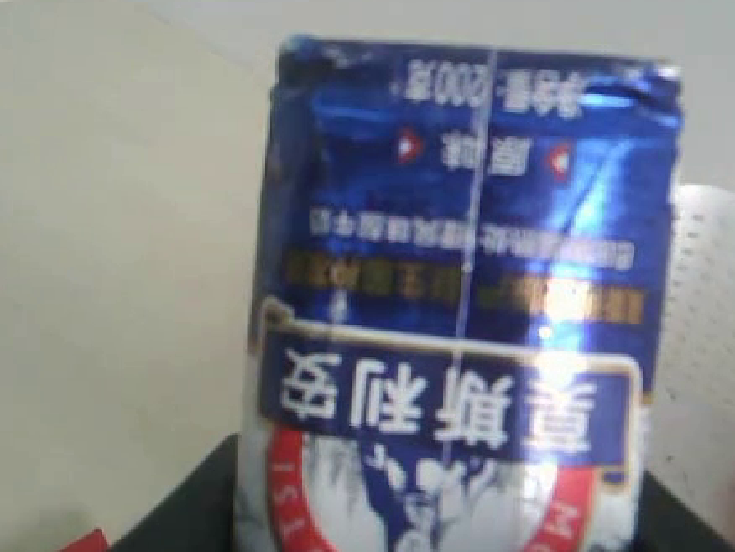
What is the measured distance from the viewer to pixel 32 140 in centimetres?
45.5

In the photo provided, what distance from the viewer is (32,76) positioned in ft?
1.649

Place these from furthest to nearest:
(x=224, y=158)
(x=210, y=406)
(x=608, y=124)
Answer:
1. (x=224, y=158)
2. (x=210, y=406)
3. (x=608, y=124)

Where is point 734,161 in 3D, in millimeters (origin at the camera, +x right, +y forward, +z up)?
(147, 326, 46)

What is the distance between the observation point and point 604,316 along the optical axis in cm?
8.2

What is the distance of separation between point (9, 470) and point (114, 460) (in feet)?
0.117

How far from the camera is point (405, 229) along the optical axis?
0.272 feet

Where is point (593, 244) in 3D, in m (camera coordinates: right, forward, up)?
(0.023, 0.081, 0.003)

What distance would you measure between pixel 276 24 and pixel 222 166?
101 mm

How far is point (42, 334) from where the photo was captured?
13.90 inches

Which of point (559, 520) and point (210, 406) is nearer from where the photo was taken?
point (559, 520)

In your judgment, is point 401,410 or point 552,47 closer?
point 401,410

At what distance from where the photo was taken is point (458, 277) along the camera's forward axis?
0.269 feet

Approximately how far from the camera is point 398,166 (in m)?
0.083

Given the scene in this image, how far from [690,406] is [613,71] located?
0.277 metres

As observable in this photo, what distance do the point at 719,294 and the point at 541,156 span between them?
252mm

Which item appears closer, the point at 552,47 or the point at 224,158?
the point at 552,47

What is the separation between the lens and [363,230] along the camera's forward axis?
8.3cm

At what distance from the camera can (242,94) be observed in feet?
1.643

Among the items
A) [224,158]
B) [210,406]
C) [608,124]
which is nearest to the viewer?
[608,124]

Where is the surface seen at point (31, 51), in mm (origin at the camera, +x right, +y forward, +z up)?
(-207, 524, 139)

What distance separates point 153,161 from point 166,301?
10.8 centimetres

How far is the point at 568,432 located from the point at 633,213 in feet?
0.075
